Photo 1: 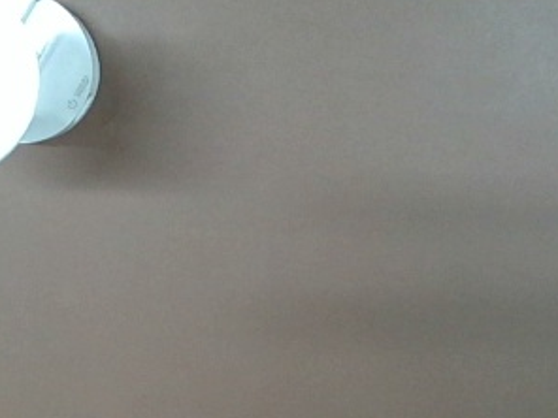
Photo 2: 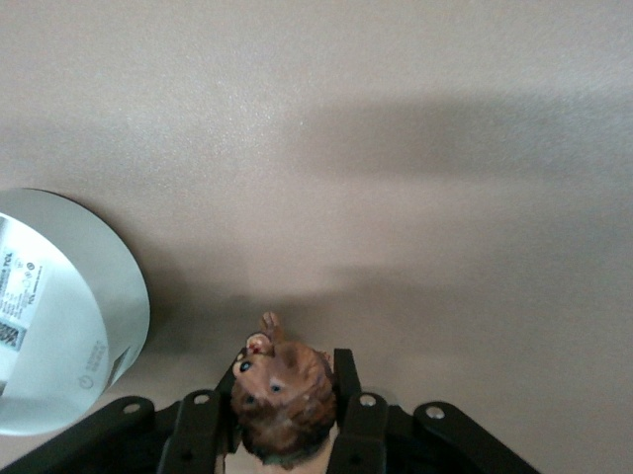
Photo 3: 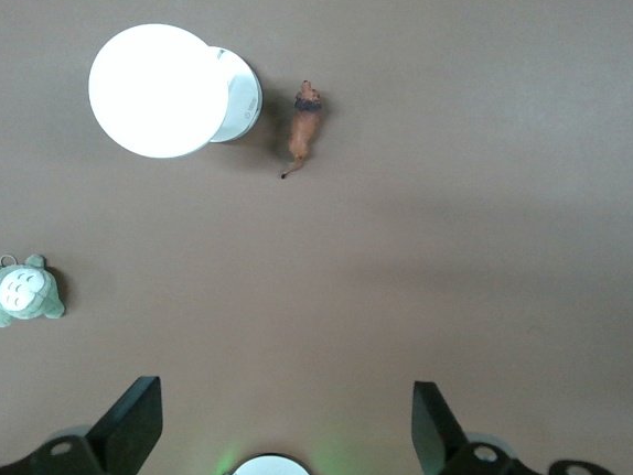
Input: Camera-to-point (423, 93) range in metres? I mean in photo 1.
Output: 0.622 m
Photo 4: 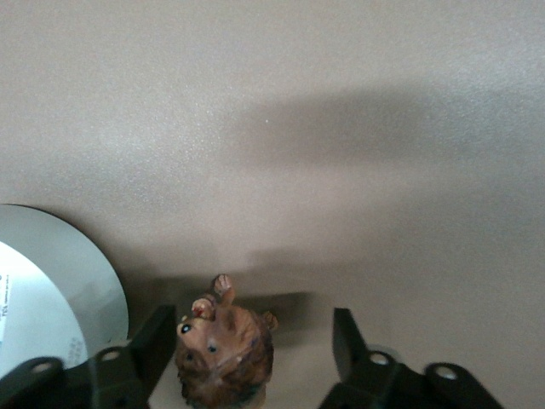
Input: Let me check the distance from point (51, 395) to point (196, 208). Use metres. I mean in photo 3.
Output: 0.392 m
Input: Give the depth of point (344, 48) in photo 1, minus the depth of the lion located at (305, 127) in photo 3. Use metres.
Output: 0.082 m
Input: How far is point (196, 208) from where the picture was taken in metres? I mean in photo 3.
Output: 0.607 m
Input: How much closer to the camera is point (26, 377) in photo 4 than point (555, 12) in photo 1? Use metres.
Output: 0.528 m
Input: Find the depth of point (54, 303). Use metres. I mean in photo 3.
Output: 0.615 m
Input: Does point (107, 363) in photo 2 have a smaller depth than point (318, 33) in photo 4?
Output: no
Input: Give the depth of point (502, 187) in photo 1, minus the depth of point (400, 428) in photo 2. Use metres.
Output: 0.528 m
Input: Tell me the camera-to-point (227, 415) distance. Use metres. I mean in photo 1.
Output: 0.636 m
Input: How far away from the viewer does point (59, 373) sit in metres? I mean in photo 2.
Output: 0.169 m
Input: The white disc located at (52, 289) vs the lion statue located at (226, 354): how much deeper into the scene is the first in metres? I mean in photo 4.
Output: 0.030 m
